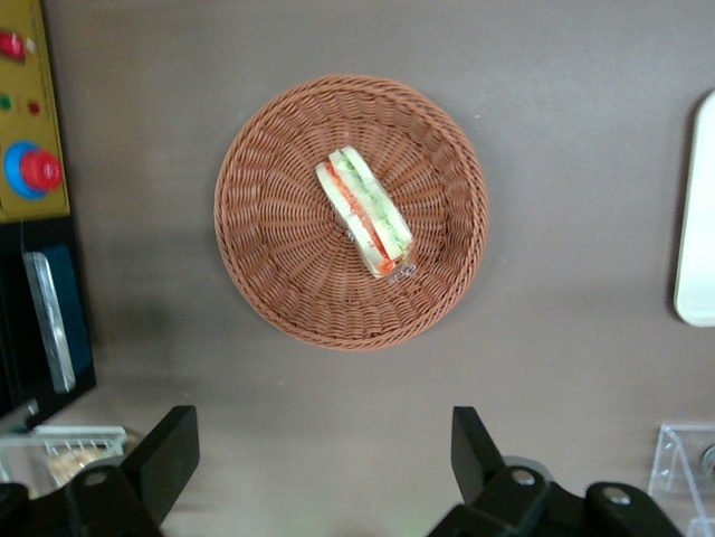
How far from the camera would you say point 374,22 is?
0.460m

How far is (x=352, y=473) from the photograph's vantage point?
613 mm

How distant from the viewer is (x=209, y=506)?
25.53 inches

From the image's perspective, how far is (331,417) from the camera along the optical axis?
0.591 meters

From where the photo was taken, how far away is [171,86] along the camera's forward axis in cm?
49.2

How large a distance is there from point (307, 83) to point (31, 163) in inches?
11.62

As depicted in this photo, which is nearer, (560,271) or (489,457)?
(489,457)

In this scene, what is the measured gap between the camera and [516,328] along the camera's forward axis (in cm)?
53.7

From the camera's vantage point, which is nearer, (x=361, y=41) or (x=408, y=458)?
(x=361, y=41)

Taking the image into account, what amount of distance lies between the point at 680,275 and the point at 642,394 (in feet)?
0.522

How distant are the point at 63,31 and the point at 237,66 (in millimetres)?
201

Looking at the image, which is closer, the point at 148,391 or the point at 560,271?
the point at 560,271

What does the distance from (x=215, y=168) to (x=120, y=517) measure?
18.74 inches

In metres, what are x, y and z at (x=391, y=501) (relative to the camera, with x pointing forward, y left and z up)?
(0.621, -0.045, -0.327)

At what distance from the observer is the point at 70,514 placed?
0.308ft

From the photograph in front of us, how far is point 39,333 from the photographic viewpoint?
0.466 metres

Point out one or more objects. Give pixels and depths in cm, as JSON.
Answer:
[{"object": "sandwich", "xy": [368, 213], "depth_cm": 41.9}, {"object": "basket", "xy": [279, 228], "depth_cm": 51.5}]

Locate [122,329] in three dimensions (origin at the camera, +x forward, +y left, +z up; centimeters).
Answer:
(57.9, 32.0, -7.4)
